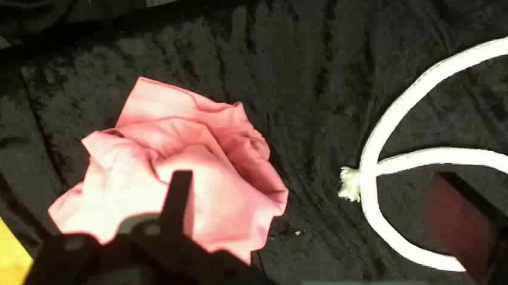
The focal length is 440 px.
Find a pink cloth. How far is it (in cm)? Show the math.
Position in the image: (181, 132)
Edges: (88, 151), (285, 203)
Size in pixels = √((285 − 88)² + (203 − 151)²) = 204 px
True size ≈ 16.4 cm
Distance from the camera = focal length × true size / size in pixels = 440 × 16.4 / 204 = 35.4 cm
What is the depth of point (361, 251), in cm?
42.8
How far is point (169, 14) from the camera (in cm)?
37.4
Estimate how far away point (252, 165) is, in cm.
36.5
